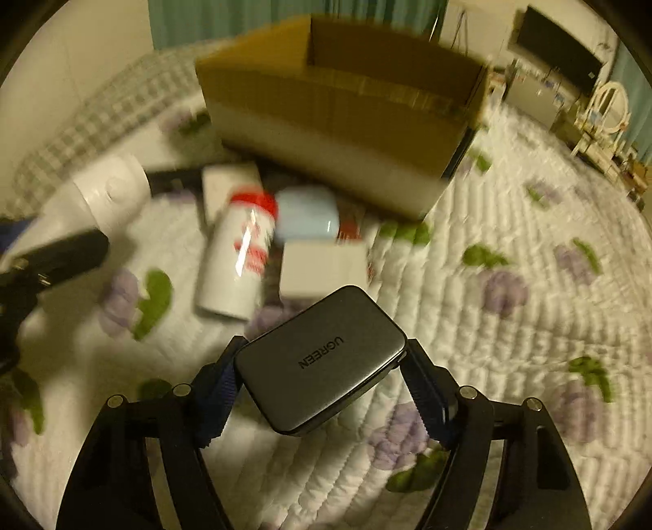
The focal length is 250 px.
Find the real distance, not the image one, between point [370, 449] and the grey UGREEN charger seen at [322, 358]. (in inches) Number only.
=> 3.0
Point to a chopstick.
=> no chopstick in this image
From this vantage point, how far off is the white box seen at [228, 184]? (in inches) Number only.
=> 7.0
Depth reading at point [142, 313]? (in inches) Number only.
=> 5.3
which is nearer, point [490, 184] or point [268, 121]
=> point [268, 121]
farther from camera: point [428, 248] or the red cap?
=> point [428, 248]
